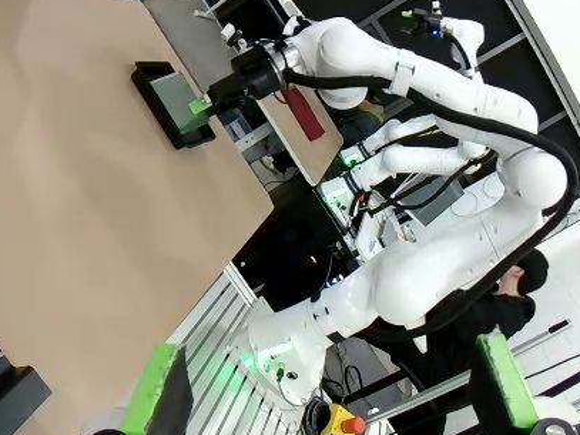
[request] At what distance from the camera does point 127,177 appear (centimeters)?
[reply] approximately 73.8 centimeters
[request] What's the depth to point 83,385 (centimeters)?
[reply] approximately 47.7 centimeters
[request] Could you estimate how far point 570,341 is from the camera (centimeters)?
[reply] approximately 322.3 centimeters
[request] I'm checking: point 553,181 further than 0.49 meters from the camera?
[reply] yes
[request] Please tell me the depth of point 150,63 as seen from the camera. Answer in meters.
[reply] approximately 0.934 meters
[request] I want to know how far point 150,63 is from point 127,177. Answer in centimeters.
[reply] approximately 30.5 centimeters
